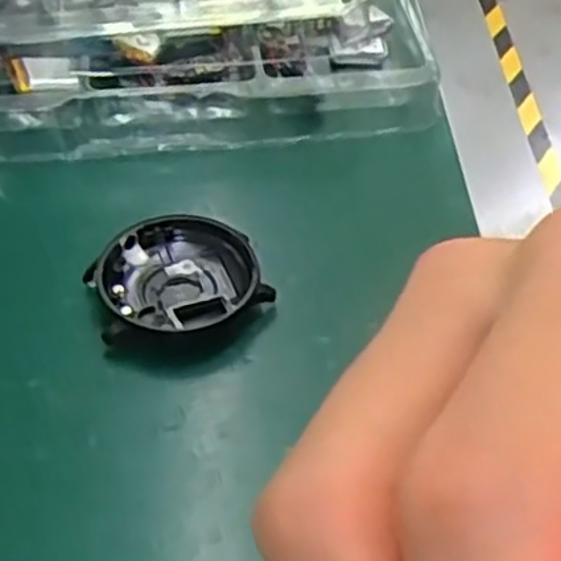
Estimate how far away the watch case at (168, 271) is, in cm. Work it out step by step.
Edges: (100, 301), (253, 248)
Real span ≈ 4.7 cm
Span in the image = √((253 − 100)² + (301 − 248)²) = 162 px
Focal length ≈ 830 px
Distance = focal length × real span / span in the image = 830 × 4.7 / 162 = 24.1 cm
